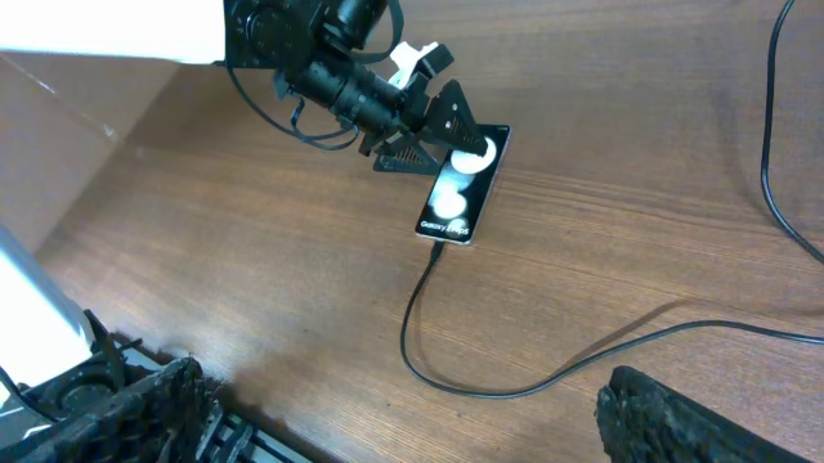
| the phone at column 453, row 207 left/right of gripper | Right |
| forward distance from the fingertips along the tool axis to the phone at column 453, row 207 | 0.381 m |
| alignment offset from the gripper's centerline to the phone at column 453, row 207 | Right 0.050 m, then down 0.107 m |
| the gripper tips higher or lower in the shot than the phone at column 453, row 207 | Lower |
